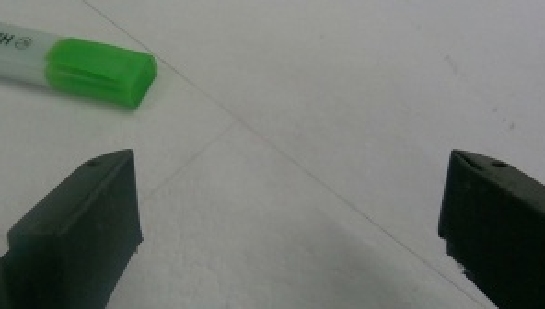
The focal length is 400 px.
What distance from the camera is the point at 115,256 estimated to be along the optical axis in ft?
0.269

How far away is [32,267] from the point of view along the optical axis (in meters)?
0.061

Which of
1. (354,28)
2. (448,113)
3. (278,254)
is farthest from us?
(354,28)

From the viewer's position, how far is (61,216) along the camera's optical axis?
6.5 cm

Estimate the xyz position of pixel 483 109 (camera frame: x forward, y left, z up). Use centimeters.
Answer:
(17.1, -8.8, 1.9)

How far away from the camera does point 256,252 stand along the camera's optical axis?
13.7 centimetres

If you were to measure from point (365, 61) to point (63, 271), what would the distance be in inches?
6.12

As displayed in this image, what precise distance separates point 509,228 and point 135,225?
79mm

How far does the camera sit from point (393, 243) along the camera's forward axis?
0.459 feet

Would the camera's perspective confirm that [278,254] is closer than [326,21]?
Yes

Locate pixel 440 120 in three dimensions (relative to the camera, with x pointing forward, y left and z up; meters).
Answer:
(0.167, -0.069, 0.014)

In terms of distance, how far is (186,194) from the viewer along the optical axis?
0.485ft

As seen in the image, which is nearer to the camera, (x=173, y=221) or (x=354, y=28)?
(x=173, y=221)

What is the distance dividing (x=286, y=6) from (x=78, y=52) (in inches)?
4.00

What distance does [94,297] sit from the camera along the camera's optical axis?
7.2 centimetres

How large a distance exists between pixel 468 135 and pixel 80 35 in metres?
0.182

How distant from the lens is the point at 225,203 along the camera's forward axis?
146mm

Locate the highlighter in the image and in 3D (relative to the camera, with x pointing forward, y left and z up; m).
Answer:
(30, 57), at (0.164, 0.103, 0.041)
